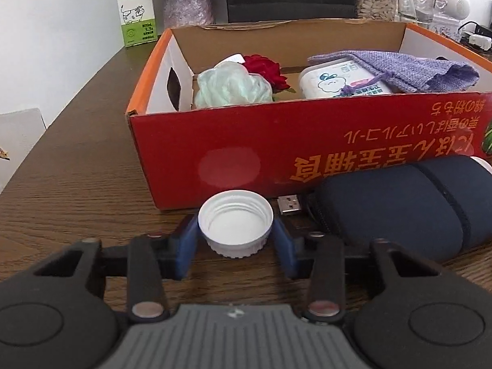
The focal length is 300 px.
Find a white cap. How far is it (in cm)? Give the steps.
Position in the image: (236, 229)
Endpoints: (235, 189), (235, 258)
Apparent span = 258 - 189 = 69 px
Real span ≈ 3.8 cm
Distance = focal length · real span / apparent span = 300 · 3.8 / 69 = 16.5 cm
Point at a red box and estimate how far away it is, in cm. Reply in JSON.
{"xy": [320, 136], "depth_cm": 16.4}
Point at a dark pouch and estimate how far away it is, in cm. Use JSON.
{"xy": [413, 204], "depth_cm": 13.4}
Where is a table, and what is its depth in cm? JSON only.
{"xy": [78, 160], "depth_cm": 24.7}
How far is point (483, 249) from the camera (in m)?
0.136
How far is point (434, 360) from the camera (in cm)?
3.6
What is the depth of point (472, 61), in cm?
24.4
